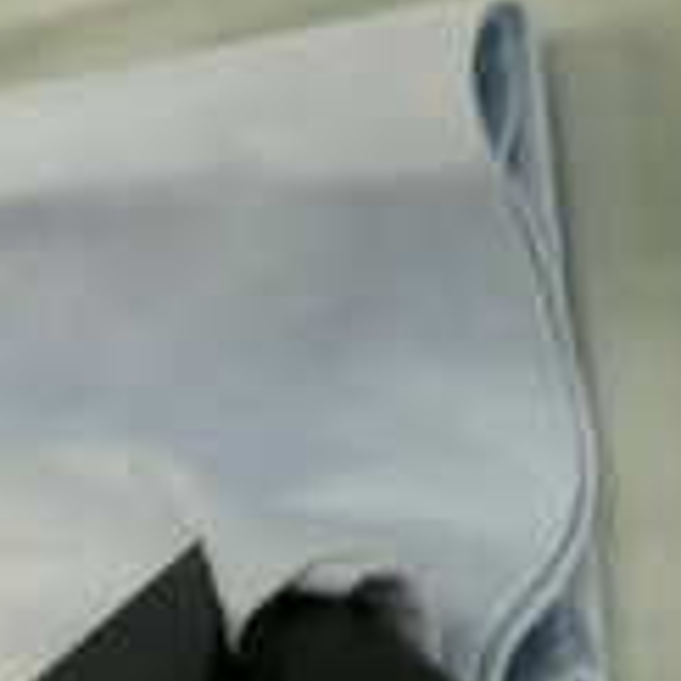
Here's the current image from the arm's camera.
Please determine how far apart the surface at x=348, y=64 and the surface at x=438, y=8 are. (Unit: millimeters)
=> 18 mm
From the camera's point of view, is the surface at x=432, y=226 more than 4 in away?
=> yes
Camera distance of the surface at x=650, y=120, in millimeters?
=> 175 mm
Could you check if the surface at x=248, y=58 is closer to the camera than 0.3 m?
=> yes
